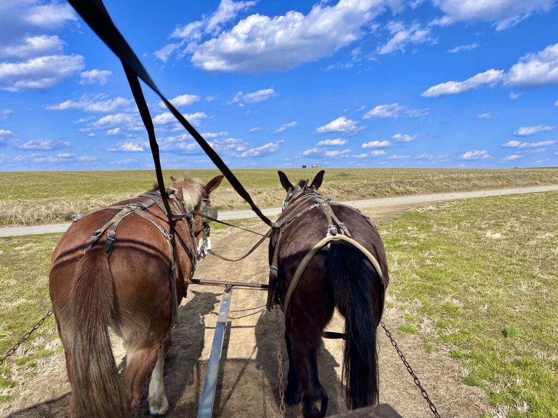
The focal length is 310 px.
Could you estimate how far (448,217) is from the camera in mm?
15898

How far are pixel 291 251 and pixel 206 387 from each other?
1562 mm

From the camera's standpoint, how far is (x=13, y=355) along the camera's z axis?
15.5 feet

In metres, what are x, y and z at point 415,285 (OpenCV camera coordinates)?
(3.28, 1.84, 7.37)

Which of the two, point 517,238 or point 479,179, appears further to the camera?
point 479,179

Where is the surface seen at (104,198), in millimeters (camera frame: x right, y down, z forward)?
(-13008, -753, 22906)

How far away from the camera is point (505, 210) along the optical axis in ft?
56.7

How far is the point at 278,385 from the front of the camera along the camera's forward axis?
13.5ft

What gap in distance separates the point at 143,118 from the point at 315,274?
71.5 inches

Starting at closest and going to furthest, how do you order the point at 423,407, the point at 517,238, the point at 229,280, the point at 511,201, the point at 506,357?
the point at 423,407 → the point at 506,357 → the point at 229,280 → the point at 517,238 → the point at 511,201

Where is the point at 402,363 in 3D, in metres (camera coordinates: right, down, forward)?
(1.85, 2.32, 4.59)

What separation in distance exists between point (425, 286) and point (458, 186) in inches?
1416

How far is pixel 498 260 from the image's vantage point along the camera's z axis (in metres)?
8.78

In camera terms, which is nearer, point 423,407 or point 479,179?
point 423,407

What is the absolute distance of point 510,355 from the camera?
14.7 feet

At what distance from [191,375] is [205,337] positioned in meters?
1.11

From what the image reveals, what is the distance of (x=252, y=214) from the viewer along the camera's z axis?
1955cm

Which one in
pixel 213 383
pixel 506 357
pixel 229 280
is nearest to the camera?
pixel 213 383

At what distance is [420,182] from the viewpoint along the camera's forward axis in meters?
36.5

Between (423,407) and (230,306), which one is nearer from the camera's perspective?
(423,407)

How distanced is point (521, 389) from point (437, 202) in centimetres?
2246

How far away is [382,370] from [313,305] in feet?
8.18

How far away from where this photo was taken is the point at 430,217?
1647 cm
